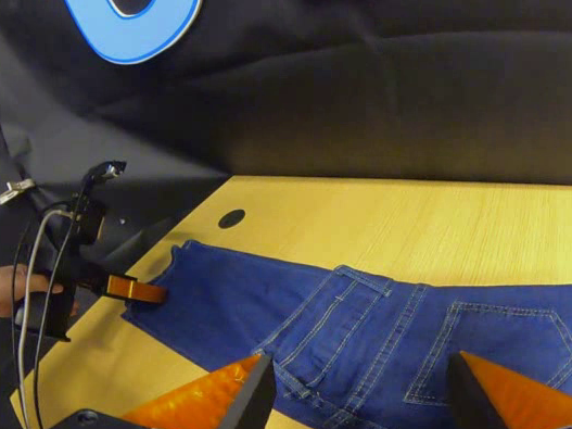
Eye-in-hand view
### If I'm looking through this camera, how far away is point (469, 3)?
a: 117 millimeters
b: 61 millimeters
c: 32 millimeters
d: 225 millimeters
d

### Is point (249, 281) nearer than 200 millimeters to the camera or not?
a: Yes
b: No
b

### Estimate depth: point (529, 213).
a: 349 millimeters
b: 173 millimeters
a

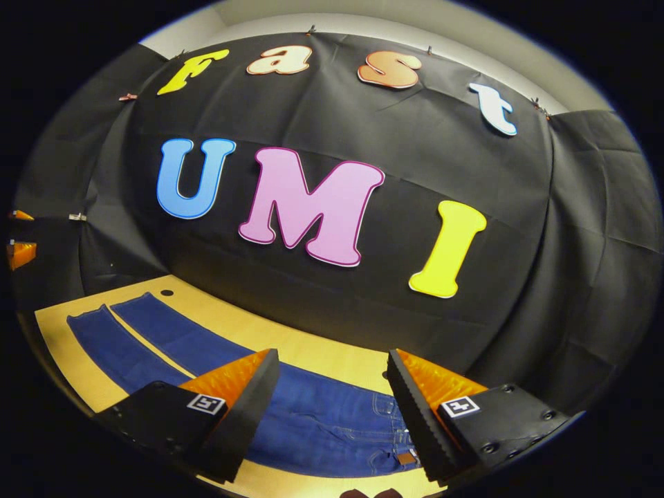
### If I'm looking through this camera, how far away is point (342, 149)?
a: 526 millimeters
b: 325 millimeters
a

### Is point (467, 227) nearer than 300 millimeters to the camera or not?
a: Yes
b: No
b

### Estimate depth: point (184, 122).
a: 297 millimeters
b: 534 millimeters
b

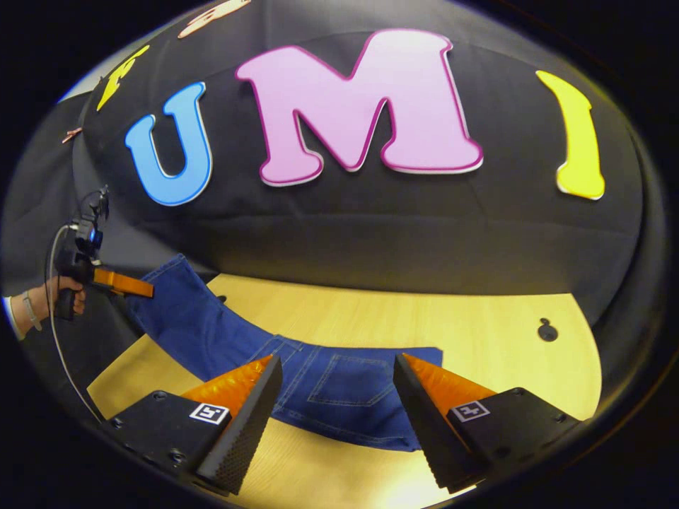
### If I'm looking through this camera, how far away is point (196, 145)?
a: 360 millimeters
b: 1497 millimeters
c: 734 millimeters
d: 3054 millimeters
a

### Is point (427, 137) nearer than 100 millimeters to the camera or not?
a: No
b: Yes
a

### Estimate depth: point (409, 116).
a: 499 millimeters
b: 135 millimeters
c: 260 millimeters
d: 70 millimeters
c

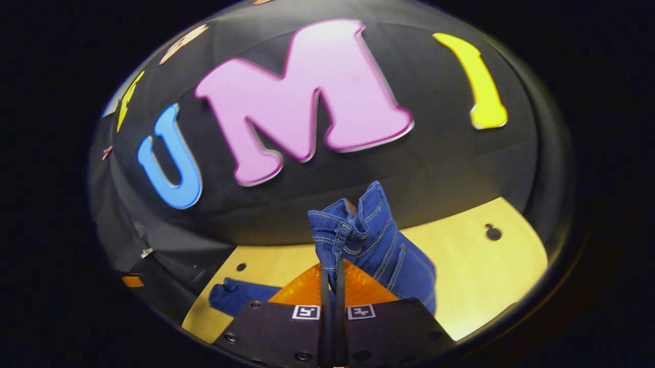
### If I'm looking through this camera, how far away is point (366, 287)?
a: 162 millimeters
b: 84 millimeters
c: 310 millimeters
b

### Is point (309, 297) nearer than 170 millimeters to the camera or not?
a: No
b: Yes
b

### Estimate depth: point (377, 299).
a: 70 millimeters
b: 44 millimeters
a

